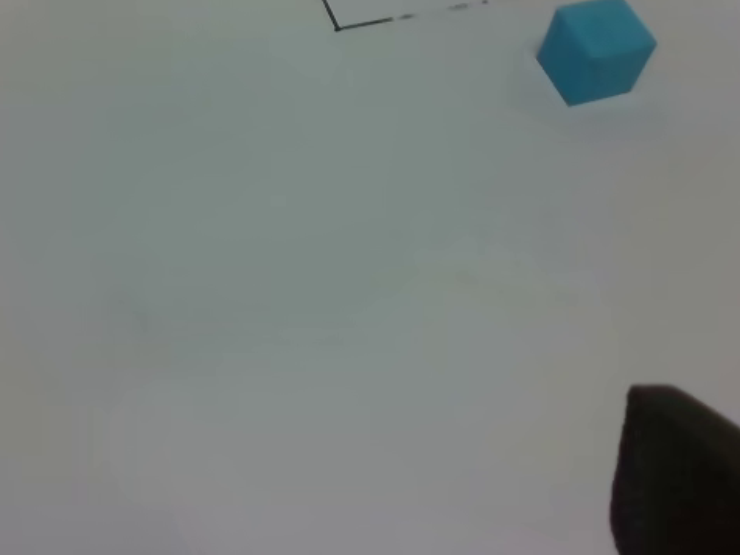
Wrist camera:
will need to grip the blue cube at <597, 48>, how wide is it
[inches] A rough figure will do. Leave out the unit. Answer: 2
